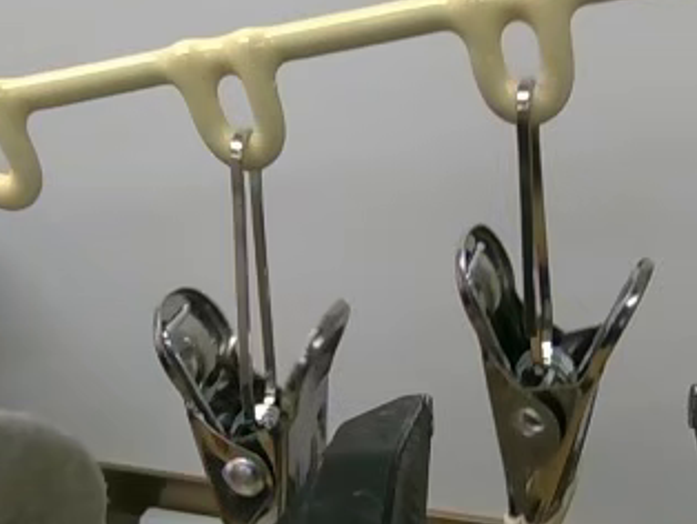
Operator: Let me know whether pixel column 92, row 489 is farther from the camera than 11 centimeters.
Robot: Yes.
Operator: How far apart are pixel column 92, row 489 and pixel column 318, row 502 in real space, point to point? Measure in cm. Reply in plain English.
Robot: Measured in 3D, the distance from pixel column 92, row 489 to pixel column 318, row 502 is 15.0 centimeters.
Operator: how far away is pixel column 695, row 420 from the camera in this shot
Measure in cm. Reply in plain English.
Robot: From the lens, pixel column 695, row 420 is about 10.3 centimeters away.
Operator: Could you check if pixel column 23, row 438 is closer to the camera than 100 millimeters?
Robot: No.
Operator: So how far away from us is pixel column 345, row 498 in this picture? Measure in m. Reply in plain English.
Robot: Measured from the camera, pixel column 345, row 498 is 0.075 meters away.
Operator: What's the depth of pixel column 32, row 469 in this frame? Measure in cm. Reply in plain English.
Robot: The depth of pixel column 32, row 469 is 19.6 centimeters.
